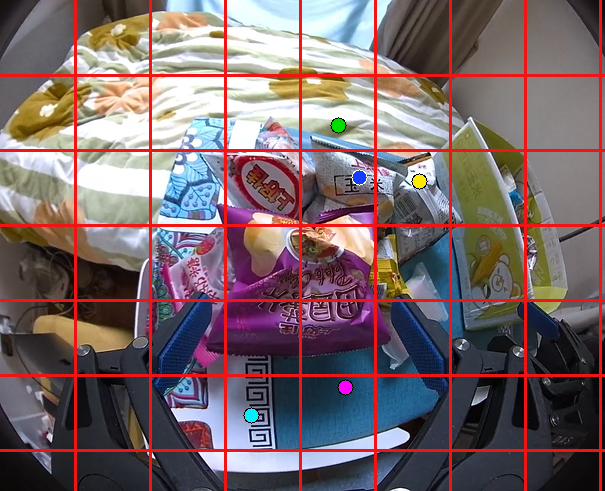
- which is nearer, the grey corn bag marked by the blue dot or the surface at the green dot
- The grey corn bag marked by the blue dot.
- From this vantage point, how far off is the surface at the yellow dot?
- ~25.1 cm.
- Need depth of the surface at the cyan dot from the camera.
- ~18.0 cm.
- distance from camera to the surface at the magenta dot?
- ~21.4 cm.
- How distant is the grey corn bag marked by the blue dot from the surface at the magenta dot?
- ~22.4 cm.
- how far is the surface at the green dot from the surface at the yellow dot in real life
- ~43.3 cm.
